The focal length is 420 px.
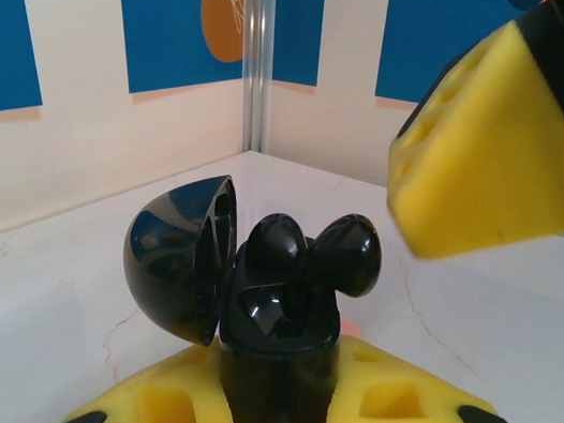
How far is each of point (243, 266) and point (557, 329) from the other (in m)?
0.394

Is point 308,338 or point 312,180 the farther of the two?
point 312,180

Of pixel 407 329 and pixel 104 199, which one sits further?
pixel 104 199

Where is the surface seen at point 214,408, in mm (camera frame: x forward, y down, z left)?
(63, 29, 10)

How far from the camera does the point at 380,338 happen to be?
34.9cm

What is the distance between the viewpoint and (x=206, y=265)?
0.068 metres

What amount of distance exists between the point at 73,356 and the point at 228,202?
0.935 feet

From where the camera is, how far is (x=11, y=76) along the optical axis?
46.2 cm

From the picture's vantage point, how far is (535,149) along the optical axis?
0.334 ft

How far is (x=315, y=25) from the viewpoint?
0.709 m

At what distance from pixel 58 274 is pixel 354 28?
557 mm

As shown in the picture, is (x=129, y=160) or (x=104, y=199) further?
(x=129, y=160)

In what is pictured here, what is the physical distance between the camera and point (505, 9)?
1.800 feet

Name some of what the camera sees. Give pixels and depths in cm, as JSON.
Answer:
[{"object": "black charging case", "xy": [277, 379], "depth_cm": 6.4}]

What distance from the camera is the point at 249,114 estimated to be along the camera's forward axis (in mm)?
811

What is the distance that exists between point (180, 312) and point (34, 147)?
0.536m

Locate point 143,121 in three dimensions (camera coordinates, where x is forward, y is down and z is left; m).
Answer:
(0.624, -0.135, 0.208)

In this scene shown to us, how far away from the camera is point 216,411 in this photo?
62mm
